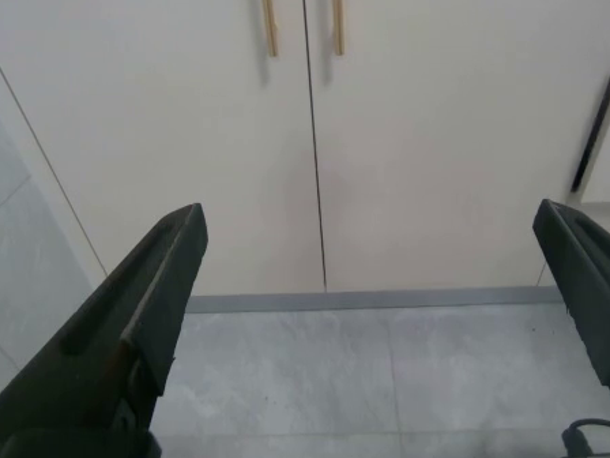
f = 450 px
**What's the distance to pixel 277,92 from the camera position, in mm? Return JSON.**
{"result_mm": 617}

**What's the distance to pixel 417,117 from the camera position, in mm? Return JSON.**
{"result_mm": 635}

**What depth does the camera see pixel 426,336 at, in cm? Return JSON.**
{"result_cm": 92.2}

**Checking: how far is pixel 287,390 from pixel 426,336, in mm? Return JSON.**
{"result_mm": 312}

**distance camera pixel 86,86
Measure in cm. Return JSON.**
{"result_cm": 62.2}

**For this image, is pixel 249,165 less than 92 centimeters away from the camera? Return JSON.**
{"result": true}

